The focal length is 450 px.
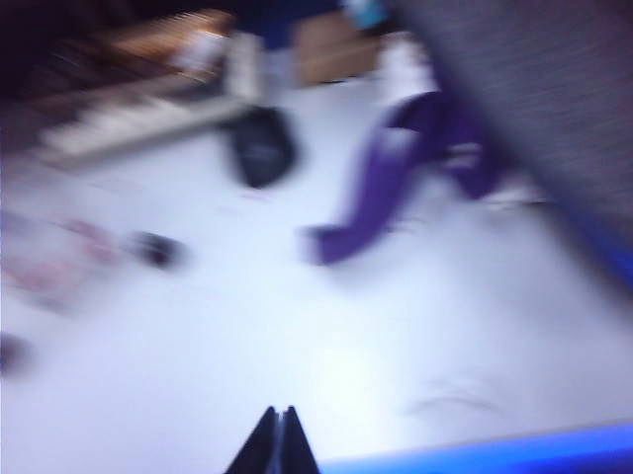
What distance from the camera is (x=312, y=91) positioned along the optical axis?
0.52 metres

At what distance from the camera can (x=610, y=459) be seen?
7.03 inches

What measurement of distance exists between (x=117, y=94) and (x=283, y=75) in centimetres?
19.9

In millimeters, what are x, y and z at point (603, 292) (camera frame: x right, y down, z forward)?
(145, 30, 233)

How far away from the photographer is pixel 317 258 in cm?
28.6

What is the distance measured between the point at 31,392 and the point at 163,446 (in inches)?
4.71

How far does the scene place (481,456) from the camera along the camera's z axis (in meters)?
0.19

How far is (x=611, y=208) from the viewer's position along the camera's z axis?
0.20 meters

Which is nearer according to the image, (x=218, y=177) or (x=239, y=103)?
(x=218, y=177)

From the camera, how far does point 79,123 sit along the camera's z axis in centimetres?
53.2

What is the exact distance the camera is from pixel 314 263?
30.8 centimetres

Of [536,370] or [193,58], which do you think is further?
[193,58]

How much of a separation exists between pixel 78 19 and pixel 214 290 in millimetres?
514

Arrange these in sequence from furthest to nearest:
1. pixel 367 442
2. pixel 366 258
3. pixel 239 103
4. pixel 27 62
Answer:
pixel 27 62 > pixel 239 103 > pixel 366 258 > pixel 367 442

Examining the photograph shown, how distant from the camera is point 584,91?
24.1 centimetres

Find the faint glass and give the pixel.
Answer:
(45, 266)

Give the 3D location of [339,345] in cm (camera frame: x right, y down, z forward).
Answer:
(1.0, 6.2, 25.4)

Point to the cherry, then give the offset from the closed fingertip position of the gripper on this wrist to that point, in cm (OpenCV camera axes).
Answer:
[157, 250], offset (-11.5, -2.6, 24.4)

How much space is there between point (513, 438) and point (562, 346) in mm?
54
